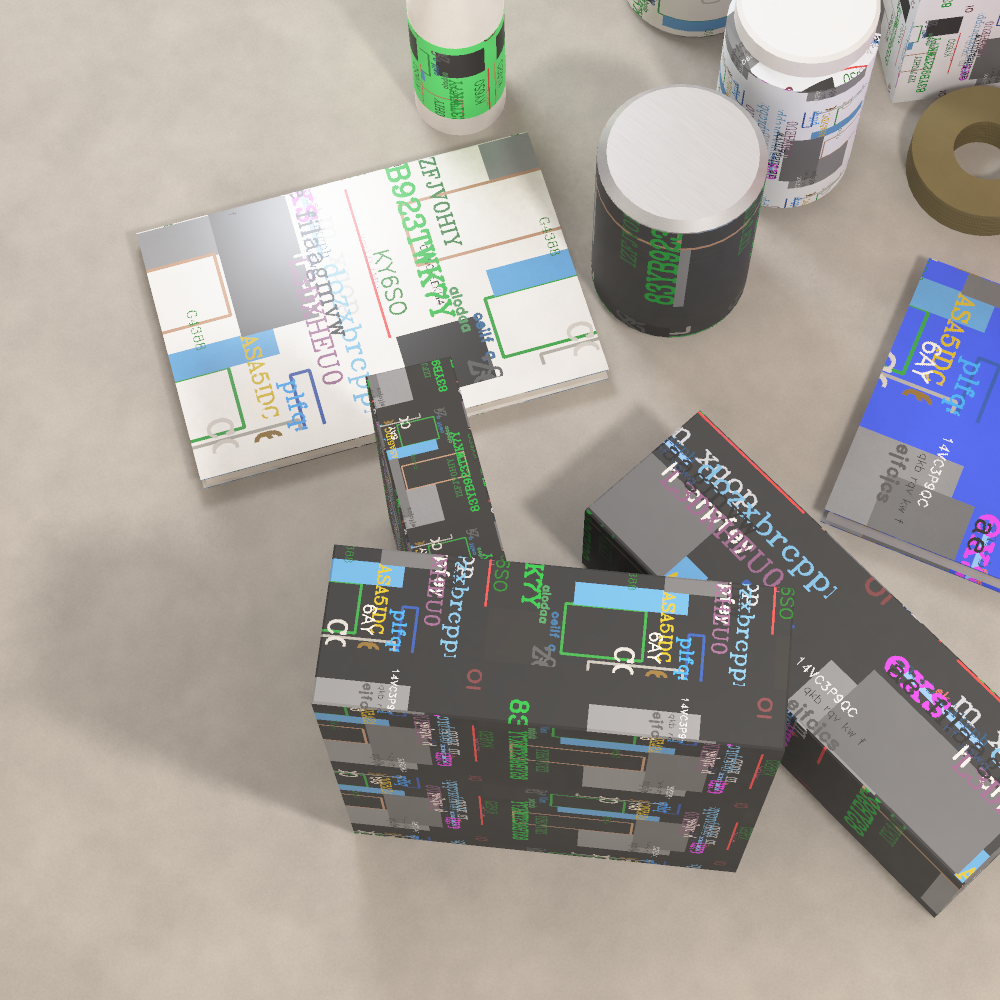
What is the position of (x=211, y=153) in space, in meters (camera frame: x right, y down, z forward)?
(-0.141, -0.170, 1.073)

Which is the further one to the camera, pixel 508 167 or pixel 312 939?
pixel 508 167

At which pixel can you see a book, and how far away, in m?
[366,304], 1.029 m

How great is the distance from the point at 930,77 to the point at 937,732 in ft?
1.130

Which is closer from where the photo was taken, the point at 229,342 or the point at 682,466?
the point at 682,466

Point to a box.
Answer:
[552,705]

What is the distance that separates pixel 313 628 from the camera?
0.981 metres

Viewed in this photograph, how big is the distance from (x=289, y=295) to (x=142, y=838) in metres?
0.263

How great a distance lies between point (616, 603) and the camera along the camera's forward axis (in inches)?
30.45

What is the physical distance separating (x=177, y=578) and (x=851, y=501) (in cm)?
30.6

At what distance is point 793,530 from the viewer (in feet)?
3.031

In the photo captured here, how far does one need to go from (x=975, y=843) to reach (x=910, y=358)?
24.3cm

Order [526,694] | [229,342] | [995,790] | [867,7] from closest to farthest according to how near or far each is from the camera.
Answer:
[526,694] < [995,790] < [867,7] < [229,342]

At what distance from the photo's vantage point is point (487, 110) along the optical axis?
41.80 inches

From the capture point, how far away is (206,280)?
103.4cm

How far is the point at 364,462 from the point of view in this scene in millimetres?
1011

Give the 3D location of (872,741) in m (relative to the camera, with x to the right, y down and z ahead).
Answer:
(0.151, 0.098, 0.890)

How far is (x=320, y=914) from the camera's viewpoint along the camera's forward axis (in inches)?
36.76

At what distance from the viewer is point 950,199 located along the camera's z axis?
1.036 m
